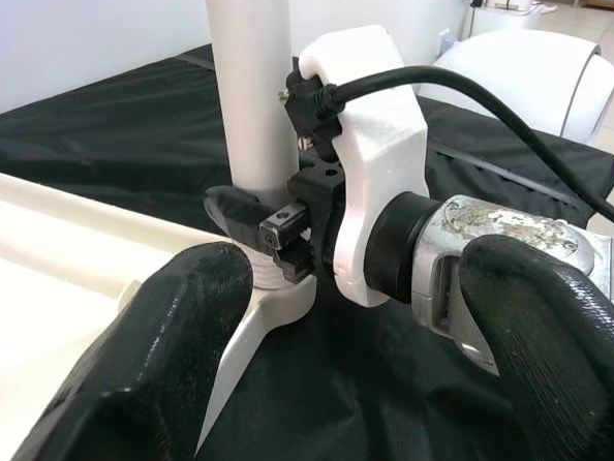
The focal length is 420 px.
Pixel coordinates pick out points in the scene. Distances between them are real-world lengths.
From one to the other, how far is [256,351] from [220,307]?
0.667 feet

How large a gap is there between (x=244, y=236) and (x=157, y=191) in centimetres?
21.0

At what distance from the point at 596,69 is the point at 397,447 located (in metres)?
0.895

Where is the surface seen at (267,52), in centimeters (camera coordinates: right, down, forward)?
(-1.9, -8.7, 20.4)

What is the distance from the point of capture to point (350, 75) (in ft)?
0.523

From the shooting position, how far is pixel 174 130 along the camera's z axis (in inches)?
19.06

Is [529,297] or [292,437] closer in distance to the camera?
[529,297]

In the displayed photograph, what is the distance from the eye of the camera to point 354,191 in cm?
17.3

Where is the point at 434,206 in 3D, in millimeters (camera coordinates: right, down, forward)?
(53, -10, 174)

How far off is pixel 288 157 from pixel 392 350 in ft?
0.454

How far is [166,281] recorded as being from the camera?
0.074 m

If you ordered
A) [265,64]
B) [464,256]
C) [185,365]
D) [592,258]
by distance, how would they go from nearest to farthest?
[185,365] → [464,256] → [592,258] → [265,64]

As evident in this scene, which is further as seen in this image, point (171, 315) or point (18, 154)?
point (18, 154)

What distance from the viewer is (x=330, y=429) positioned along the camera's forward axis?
0.233 metres

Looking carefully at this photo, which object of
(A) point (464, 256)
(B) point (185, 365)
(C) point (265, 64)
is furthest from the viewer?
(C) point (265, 64)

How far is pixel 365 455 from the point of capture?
222 millimetres

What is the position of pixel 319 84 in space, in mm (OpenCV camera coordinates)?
(5, -57, 163)

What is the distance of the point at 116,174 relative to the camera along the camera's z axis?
42.6 cm

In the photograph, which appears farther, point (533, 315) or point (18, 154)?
point (18, 154)

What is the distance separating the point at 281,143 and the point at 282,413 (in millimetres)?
153

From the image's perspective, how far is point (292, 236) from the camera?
0.668 ft

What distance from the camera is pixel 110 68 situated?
628 millimetres

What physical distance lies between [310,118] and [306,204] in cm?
5.3
